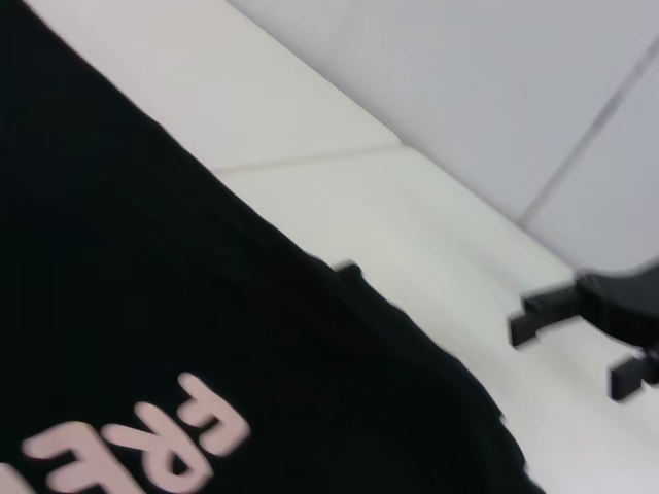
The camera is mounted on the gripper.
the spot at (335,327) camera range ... 44.9 cm
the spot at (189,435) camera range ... 32.6 cm
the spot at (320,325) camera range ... 44.5 cm
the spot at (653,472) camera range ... 52.3 cm
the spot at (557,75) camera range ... 78.3 cm
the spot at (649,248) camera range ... 77.5 cm
